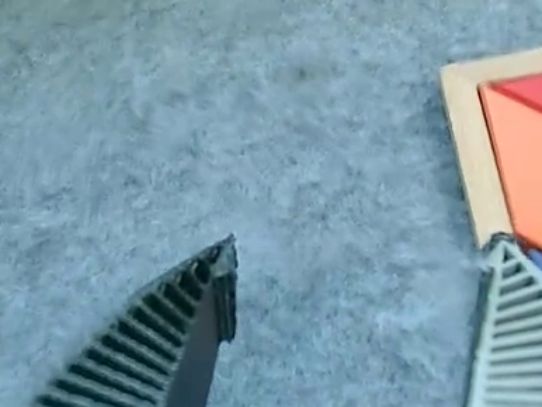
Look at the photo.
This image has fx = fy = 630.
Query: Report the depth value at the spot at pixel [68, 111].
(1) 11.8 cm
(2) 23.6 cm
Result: 2
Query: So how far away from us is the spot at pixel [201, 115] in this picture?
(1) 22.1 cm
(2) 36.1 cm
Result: 1
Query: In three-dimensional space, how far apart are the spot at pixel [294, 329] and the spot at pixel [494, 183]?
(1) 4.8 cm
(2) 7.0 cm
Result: 2
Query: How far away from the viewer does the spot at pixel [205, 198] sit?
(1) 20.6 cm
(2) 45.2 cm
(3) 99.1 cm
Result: 1
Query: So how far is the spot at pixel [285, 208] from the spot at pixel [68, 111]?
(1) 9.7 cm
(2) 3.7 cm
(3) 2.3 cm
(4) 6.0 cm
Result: 1
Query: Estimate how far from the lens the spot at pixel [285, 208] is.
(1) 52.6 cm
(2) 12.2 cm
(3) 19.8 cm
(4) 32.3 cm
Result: 3
